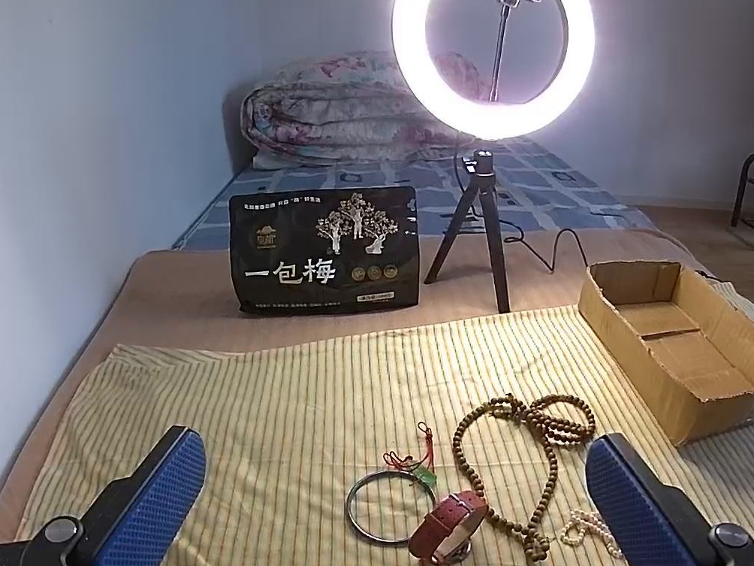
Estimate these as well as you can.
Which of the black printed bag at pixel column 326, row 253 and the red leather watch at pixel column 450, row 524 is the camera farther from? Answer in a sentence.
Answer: Ranking the black printed bag at pixel column 326, row 253 and the red leather watch at pixel column 450, row 524 by depth, the farther comes out as the black printed bag.
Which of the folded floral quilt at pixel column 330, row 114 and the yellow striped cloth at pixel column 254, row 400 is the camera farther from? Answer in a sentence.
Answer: Ranking the folded floral quilt at pixel column 330, row 114 and the yellow striped cloth at pixel column 254, row 400 by depth, the farther comes out as the folded floral quilt.
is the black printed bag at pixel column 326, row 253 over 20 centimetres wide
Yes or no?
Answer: No
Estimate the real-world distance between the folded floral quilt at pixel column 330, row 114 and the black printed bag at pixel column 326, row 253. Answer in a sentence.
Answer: The actual distance between the folded floral quilt at pixel column 330, row 114 and the black printed bag at pixel column 326, row 253 is close to 0.82 metres.
